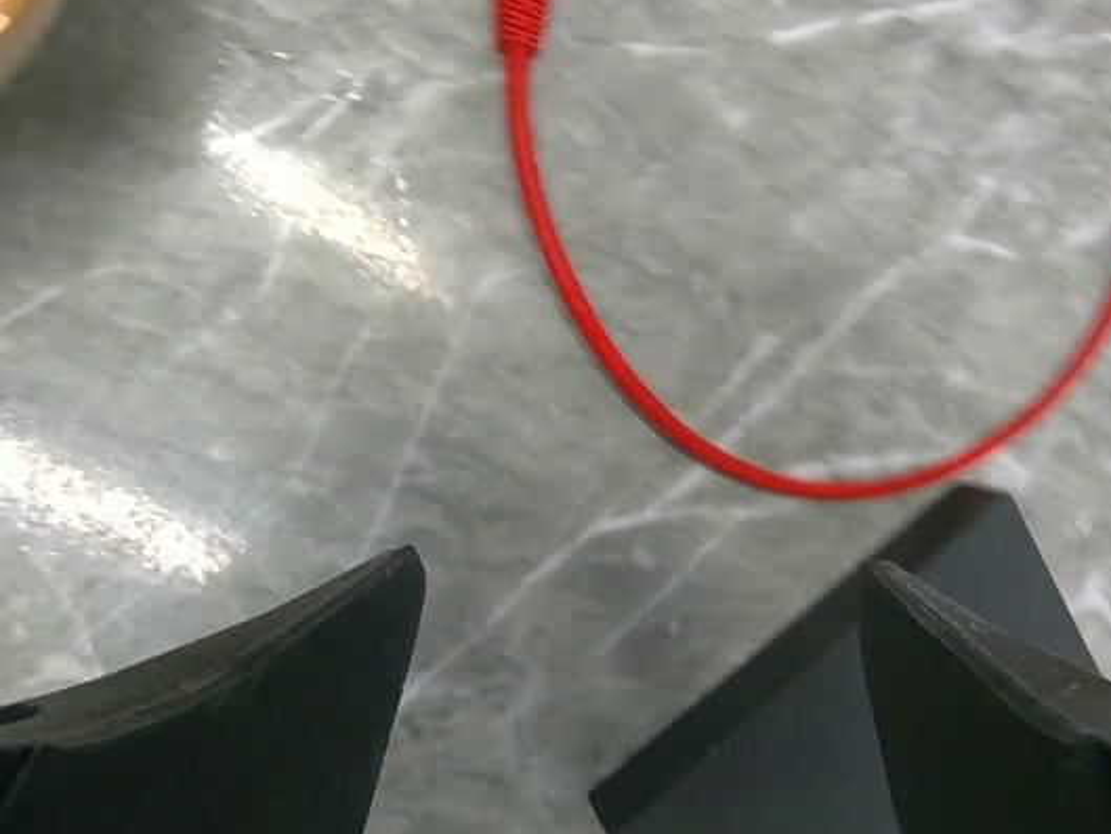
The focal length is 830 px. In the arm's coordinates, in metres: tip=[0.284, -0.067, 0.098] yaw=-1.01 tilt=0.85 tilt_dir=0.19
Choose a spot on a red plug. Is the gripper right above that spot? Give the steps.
Red plug: at (530, 7)
Spot straight below the gripper: (528, 507)
Offset right in the image ≈ -0.002 m
Offset up in the image ≈ 0.129 m
Image right, in the arm's axes = (cos(yaw), sin(yaw)) = (cos(-1.01), sin(-1.01)) = (0.532, -0.847)
Image up, in the arm's axes = (-sin(yaw), cos(yaw)) = (0.847, 0.532)
Move = offset right * image right + offset up * image up = -0.002 * (0.532, -0.847) + 0.129 * (0.847, 0.532) = (0.108, 0.070) m
New position = tip + move = (0.284, -0.067) + (0.108, 0.070) = (0.392, 0.003) m
Distance to move = sqrt(0.108^2 + 0.070^2) = 0.129 m
Lined up (within 0.02 m)? 0.129 >= 0.02, so no
